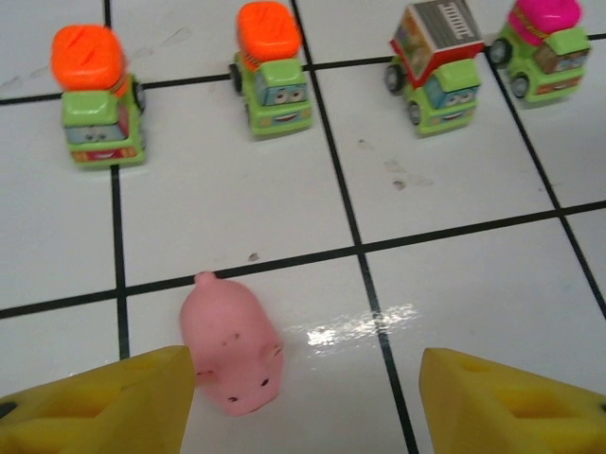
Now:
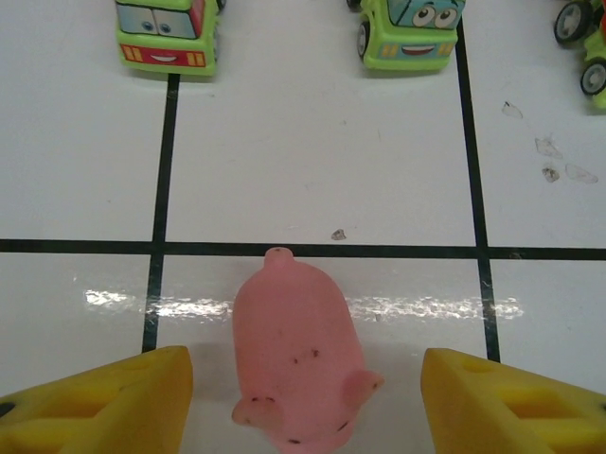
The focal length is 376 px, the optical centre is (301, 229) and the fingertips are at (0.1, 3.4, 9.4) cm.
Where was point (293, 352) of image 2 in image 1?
[222, 338]
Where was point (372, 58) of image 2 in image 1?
[256, 128]
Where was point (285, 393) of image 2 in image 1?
[220, 366]
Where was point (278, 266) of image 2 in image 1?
[204, 283]
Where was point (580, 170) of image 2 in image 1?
[420, 178]
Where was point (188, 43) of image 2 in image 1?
[121, 142]
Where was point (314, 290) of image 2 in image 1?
[231, 295]
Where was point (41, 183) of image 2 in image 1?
[22, 262]
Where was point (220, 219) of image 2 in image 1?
[164, 263]
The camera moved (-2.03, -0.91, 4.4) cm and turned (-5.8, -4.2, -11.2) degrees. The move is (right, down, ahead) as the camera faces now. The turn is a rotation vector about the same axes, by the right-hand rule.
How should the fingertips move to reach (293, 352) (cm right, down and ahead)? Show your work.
In image 1: (222, 338)
Lens distortion: small
With the camera's turn undone = (222, 338) rotated by (5.8, 4.2, 11.2) degrees = (236, 283)
Disparity in y = 283 − 352 = -69 px
Pixels from centre = 283 − 229 = 54 px
Depth = (focal length × move down − pixels from centre × move ahead) / disparity = (376 × (-0.91) − 54 × 4.4) / (-69) = (-342.16 − 237.6) / (-69) = -579.76 / (-69) = 8.4 cm
Right of the camera = (x − centre x) × depth / focal length = (293 − 301) × 8.4 / 376 = -0.2 cm
Down from the camera = (y − centre y) × depth / focal length = (352 − 229) × 8.4 / 376 = 2.7 cm
Offset = (right, down, depth) − fingertips = (-0.2, 2.7, 8.4) − (0.1, 3.4, 9.4) = (-0.3, -0.7, -1.0) cm
If I closed now, would that point be between the fingertips? maybe
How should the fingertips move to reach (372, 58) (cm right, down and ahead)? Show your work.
In image 1: (256, 128)
Lens distortion: small
With the camera's turn undone = (256, 128) rotated by (5.8, 4.2, 11.2) degrees = (307, 82)
Disparity in x = 307 − 372 = -65 px
Pixels from centre = 307 − 301 = 6 px
Depth = (focal length × move right − pixels from centre × move ahead) / disparity = (376 × (-2.03) − 6 × 4.4) / (-65) = (-763.28 − 26.4) / (-65) = -789.68 / (-65) = 12.1 cm
Right of the camera = (x − centre x) × depth / focal length = (372 − 301) × 12.1 / 376 = 2.3 cm
Down from the camera = (y − centre y) × depth / focal length = (58 − 229) × 12.1 / 376 = -5.5 cm
Offset = (right, down, depth) − fingertips = (2.3, -5.5, 12.1) − (0.1, 3.4, 9.4) = (2.2, -8.9, 2.7) cm
If I closed now, would that point be between the fingertips? no
